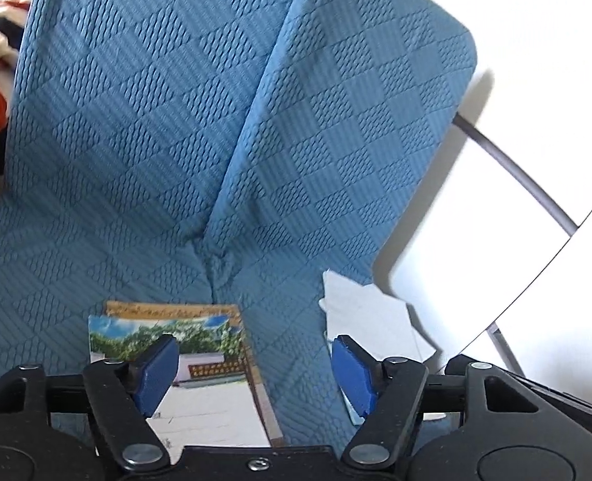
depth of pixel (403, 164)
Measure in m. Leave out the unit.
0.675
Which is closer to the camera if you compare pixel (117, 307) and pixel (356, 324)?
pixel (117, 307)
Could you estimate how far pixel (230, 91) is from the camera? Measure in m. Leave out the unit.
0.525
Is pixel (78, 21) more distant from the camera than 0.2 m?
yes
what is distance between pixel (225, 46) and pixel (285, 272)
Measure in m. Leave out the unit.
0.390
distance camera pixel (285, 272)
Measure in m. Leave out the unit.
0.685
